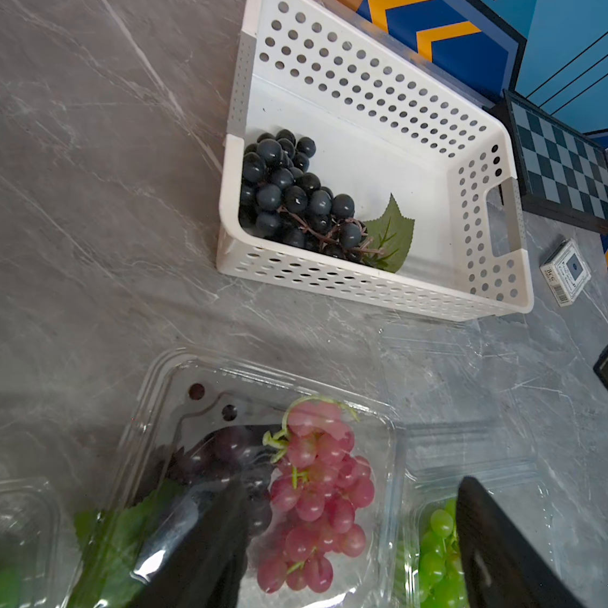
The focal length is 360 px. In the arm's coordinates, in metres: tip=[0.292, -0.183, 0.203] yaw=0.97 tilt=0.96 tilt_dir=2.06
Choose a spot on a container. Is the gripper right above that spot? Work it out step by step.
Container: at (203, 396)
Spot straight below the gripper: (231, 465)
Error right in the picture ≈ -0.019 m
Error up in the picture ≈ 0.031 m
Picture right, in the arm's axes = (cos(yaw), sin(yaw)) = (cos(0.97), sin(0.97)) = (0.565, 0.825)
Picture up, in the arm's axes = (-sin(yaw), cos(yaw)) = (-0.825, 0.565)
Move = error right × picture right + error up × picture up = -0.019 × (0.565, 0.825) + 0.031 × (-0.825, 0.565) = (-0.036, 0.002) m
New position = tip + move = (0.292, -0.183) + (-0.036, 0.002) = (0.256, -0.181) m
Distance to move = √((-0.036)² + 0.002²) = 0.036 m
Lined up (within 0.02 m)? 0.036 ≥ 0.02, so no
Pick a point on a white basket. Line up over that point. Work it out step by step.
White basket: at (325, 78)
Spot straight below the gripper: (231, 465)
Error right in the picture ≈ 0.063 m
Error up in the picture ≈ 0.312 m
Picture right, in the arm's axes = (cos(yaw), sin(yaw)) = (cos(0.97), sin(0.97)) = (0.565, 0.825)
Picture up, in the arm's axes = (-sin(yaw), cos(yaw)) = (-0.825, 0.565)
Move = error right × picture right + error up × picture up = 0.063 × (0.565, 0.825) + 0.312 × (-0.825, 0.565) = (-0.222, 0.228) m
New position = tip + move = (0.292, -0.183) + (-0.222, 0.228) = (0.070, 0.045) m
Distance to move = √((-0.222)² + 0.228²) = 0.318 m
Lined up to begin with (within 0.02 m)? 0.318 ≥ 0.02, so no
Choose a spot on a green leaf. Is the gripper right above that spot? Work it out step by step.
Green leaf: at (390, 230)
Spot straight below the gripper: (231, 465)
Error right in the picture ≈ 0.124 m
Error up in the picture ≈ 0.172 m
Picture right, in the arm's axes = (cos(yaw), sin(yaw)) = (cos(0.97), sin(0.97)) = (0.565, 0.825)
Picture up, in the arm's axes = (-sin(yaw), cos(yaw)) = (-0.825, 0.565)
Move = error right × picture right + error up × picture up = 0.124 × (0.565, 0.825) + 0.172 × (-0.825, 0.565) = (-0.072, 0.199) m
New position = tip + move = (0.292, -0.183) + (-0.072, 0.199) = (0.220, 0.016) m
Distance to move = √((-0.072)² + 0.199²) = 0.212 m
Lined up (within 0.02 m)? 0.212 ≥ 0.02, so no
